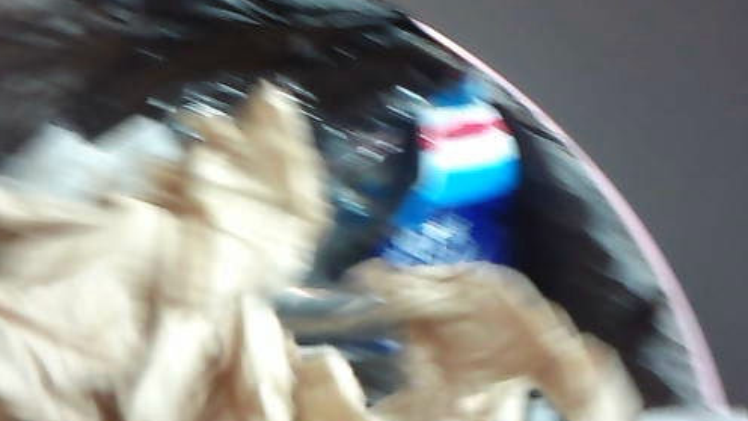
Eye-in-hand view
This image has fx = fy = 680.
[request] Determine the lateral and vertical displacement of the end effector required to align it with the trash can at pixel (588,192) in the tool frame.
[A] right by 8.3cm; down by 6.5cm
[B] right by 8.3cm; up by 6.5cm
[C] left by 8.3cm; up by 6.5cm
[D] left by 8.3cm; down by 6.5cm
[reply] [A]
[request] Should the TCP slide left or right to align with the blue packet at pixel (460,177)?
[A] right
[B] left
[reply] [A]
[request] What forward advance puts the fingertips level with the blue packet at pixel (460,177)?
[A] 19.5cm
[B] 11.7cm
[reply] [B]
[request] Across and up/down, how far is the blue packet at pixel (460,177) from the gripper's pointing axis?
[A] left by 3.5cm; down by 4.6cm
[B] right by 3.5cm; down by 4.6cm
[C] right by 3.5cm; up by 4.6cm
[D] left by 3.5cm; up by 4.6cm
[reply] [B]
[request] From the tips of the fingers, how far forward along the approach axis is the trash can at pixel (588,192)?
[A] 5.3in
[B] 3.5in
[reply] [A]
